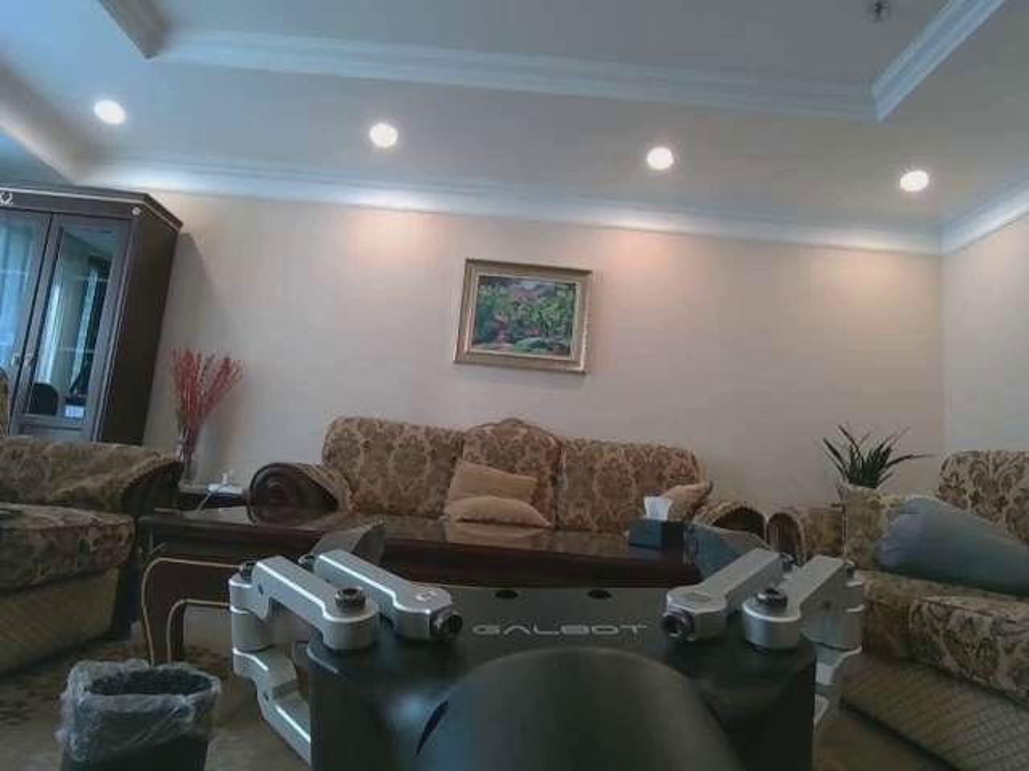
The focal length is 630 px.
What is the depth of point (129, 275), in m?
3.458
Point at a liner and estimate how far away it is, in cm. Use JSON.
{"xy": [137, 707], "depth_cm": 98.6}
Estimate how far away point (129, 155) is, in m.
3.962
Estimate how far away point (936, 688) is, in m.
1.664
